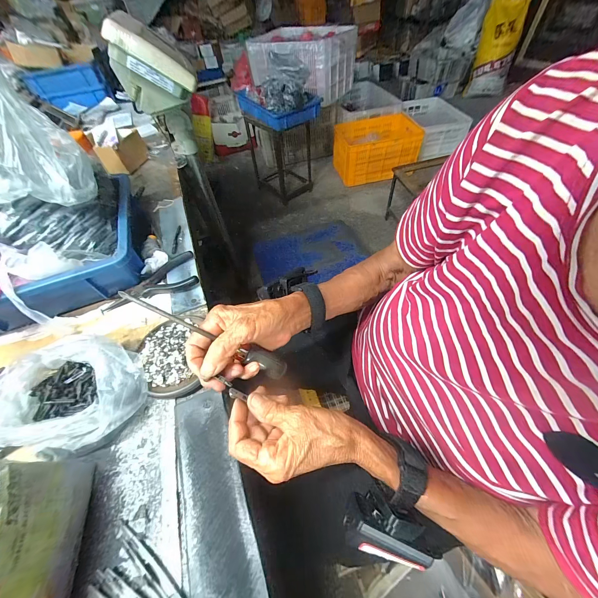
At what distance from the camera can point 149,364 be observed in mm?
321

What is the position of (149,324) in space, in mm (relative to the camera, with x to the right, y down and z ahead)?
(-225, 39, 380)

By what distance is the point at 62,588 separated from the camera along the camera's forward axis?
210 millimetres

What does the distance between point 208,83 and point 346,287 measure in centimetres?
272.6

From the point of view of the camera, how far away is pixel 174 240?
48.3 centimetres

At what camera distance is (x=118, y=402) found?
280 mm

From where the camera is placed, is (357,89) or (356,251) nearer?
(356,251)

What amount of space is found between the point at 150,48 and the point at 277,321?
575 mm

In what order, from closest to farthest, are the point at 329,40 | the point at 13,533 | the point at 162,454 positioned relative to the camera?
1. the point at 13,533
2. the point at 162,454
3. the point at 329,40

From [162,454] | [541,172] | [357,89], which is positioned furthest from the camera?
[357,89]

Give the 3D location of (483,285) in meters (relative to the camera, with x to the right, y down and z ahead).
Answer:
(0.153, -0.011, 0.209)

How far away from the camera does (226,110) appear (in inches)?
85.40

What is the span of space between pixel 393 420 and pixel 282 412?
0.162 meters

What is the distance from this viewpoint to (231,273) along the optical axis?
44.14 inches

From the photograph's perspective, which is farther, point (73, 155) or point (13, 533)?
point (73, 155)

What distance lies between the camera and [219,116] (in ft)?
6.967

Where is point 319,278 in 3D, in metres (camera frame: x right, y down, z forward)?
(0.091, -0.093, 1.123)

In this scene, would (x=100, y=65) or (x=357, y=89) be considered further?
(x=357, y=89)

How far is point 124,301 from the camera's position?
408mm

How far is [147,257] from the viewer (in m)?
0.438

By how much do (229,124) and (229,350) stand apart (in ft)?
7.671

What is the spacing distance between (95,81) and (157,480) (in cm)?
147.3

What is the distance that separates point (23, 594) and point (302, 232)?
50.21 inches
